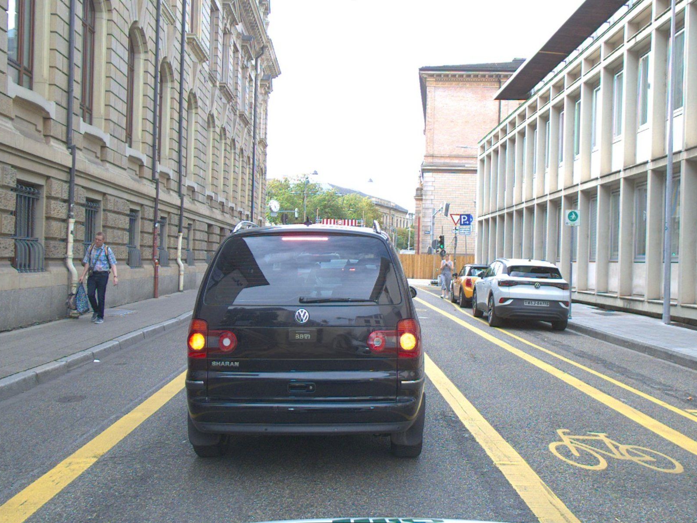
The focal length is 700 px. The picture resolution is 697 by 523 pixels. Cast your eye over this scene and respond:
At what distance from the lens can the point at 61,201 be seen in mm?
14543

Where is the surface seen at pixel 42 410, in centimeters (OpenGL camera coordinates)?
(-312, -145, -720)

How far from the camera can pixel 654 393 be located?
8731 mm

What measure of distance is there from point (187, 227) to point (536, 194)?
49.9 ft

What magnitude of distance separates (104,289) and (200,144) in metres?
16.1

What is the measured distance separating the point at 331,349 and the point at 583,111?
23117 mm

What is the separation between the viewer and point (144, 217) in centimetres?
2098

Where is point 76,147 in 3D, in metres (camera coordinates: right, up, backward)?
(-5.91, 2.35, -15.31)

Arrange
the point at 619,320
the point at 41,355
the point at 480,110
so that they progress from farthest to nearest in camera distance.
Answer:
the point at 480,110 > the point at 619,320 > the point at 41,355

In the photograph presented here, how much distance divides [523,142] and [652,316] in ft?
56.9

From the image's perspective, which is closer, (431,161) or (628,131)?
(628,131)

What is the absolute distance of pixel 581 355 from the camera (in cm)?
1208

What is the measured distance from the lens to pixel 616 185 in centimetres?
2295

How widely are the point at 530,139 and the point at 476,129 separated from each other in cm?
3198

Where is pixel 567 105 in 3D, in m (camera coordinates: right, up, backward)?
(8.52, 5.79, -27.26)

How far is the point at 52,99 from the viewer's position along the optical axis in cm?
1421

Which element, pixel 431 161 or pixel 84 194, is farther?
pixel 431 161

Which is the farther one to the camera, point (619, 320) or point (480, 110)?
point (480, 110)

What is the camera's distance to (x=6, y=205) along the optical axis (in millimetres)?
11932

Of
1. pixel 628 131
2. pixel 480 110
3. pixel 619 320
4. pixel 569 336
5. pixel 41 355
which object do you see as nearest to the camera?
pixel 41 355

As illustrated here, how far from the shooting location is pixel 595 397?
824 centimetres

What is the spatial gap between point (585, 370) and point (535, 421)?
3.90 meters

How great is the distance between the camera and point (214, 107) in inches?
1264
